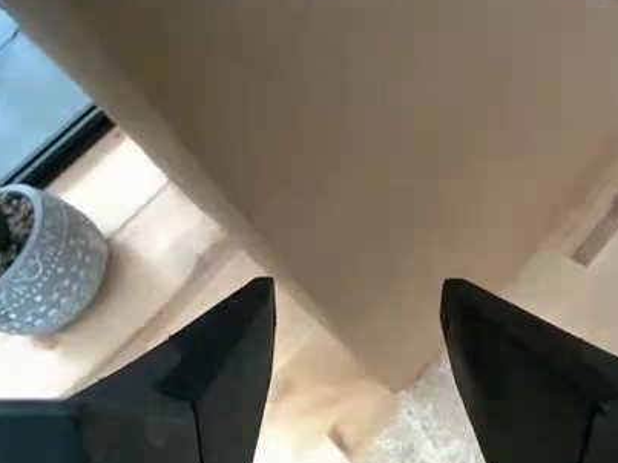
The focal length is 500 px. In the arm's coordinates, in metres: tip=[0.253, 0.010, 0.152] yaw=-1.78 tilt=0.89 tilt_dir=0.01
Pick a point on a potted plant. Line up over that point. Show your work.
Potted plant: at (6, 250)
Where the gripper would land: (428, 411)
Offset right in the picture ≈ -0.237 m
Offset up in the picture ≈ 0.093 m
Picture right, in the arm's axes = (cos(yaw), sin(yaw)) = (cos(-1.78), sin(-1.78)) = (-0.208, -0.978)
Picture up, in the arm's axes = (-sin(yaw), cos(yaw)) = (0.978, -0.208)
Move = offset right · picture right + offset up · picture up = -0.237 · (-0.208, -0.978) + 0.093 · (0.978, -0.208) = (0.140, 0.212) m
Target = tip + move = (0.253, 0.010) + (0.140, 0.212) = (0.393, 0.222) m
Distance to move = √(0.140² + 0.212²) = 0.254 m
Lined up to begin with (within 0.02 m)? 0.254 ≥ 0.02, so no
